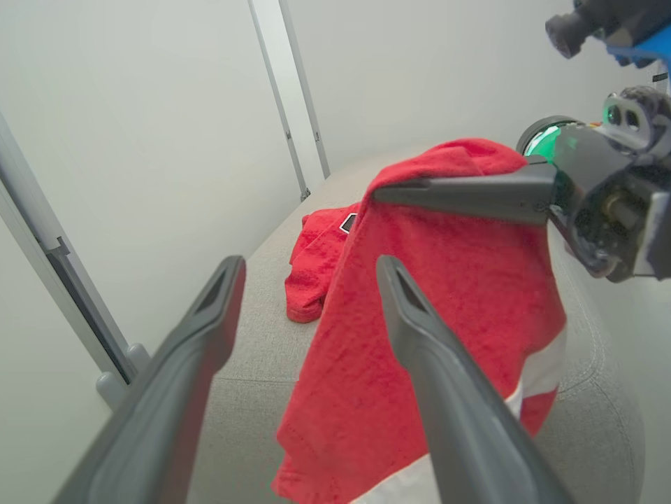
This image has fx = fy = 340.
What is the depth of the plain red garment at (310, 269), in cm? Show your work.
Physical span ~ 16.4 cm
Edge pixels: (293, 320), (332, 209)
Apparent span = sqrt((332 - 293)**2 + (320 - 209)**2) = 118 px
Distance from the camera = focal length * physical span / apparent span = 340 * 16.4 / 118 = 47.3 cm
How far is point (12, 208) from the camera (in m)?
0.534
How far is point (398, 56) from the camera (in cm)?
114.3
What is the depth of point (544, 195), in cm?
14.4
